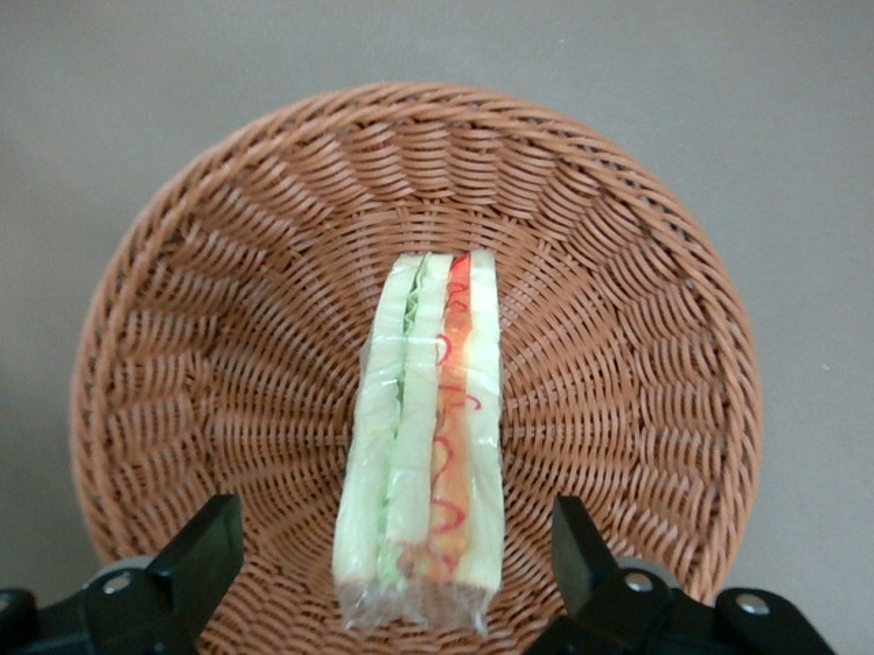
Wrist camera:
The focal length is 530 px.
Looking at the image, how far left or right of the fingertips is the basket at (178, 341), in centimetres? left: 11
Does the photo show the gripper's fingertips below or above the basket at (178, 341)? below
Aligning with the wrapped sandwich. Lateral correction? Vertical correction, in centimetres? right: 1 and up: 2
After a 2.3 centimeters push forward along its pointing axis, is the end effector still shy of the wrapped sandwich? nope
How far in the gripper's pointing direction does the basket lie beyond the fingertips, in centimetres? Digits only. 9
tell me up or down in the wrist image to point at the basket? up
